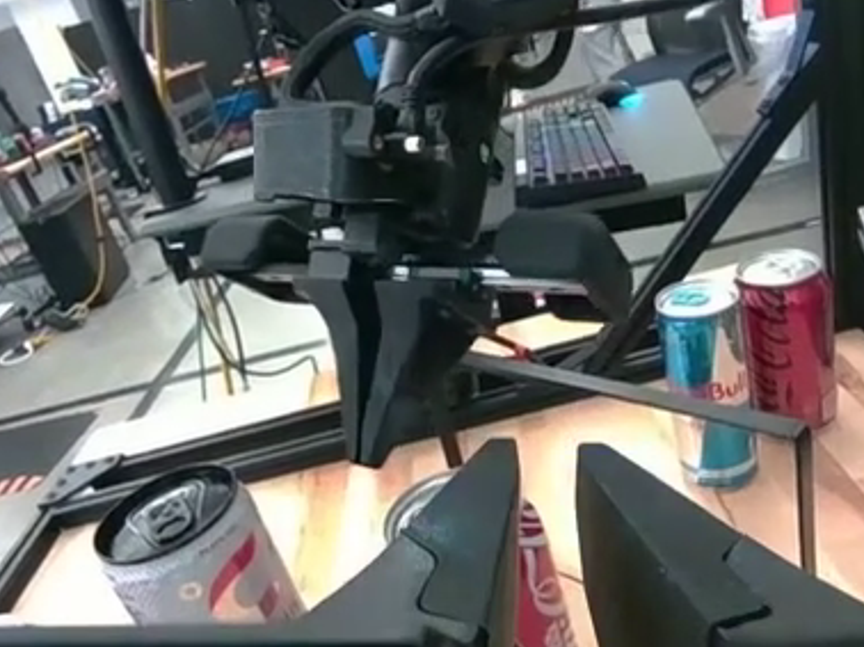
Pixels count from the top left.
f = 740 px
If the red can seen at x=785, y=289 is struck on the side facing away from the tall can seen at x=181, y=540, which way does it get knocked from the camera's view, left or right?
left
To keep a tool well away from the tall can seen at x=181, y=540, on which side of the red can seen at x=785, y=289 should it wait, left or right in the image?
right
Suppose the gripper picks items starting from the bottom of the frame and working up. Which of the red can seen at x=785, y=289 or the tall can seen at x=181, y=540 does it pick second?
the red can
